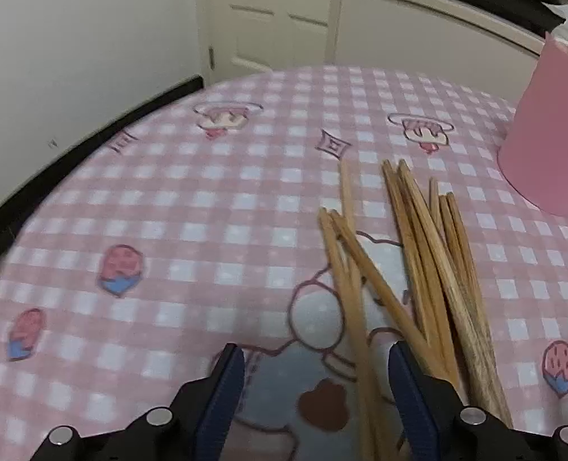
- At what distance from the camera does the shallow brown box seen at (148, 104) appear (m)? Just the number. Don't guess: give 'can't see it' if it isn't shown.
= can't see it
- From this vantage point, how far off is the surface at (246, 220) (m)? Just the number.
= 0.187
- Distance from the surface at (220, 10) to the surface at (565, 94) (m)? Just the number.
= 1.497
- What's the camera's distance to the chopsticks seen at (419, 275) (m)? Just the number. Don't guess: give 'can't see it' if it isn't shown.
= 0.153
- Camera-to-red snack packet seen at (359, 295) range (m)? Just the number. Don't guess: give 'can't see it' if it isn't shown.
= can't see it
